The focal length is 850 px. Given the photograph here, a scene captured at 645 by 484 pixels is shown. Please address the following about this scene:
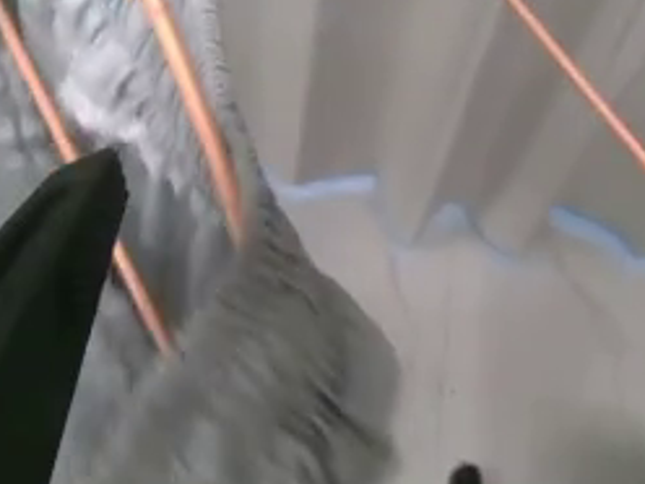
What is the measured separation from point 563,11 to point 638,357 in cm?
57.5

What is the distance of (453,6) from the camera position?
0.935 meters

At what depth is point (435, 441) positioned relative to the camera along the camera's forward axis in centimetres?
113.5

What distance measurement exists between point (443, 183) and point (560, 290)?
28.2 cm

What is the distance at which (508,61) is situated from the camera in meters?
0.970

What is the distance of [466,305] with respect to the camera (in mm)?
1239

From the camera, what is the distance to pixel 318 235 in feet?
4.215

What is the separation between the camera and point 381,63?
1094 millimetres

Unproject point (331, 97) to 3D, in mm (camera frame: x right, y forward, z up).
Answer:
(14, 1146, 197)

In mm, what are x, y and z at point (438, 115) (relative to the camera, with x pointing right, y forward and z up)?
(146, 1047, 158)

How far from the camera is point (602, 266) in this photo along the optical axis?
1.304m

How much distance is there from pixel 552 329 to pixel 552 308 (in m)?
0.034

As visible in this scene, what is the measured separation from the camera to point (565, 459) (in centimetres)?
114.5

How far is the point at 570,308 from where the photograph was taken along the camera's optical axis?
1263 millimetres

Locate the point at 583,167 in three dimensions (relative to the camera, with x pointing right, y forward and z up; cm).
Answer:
(37.2, 117.9, 10.5)
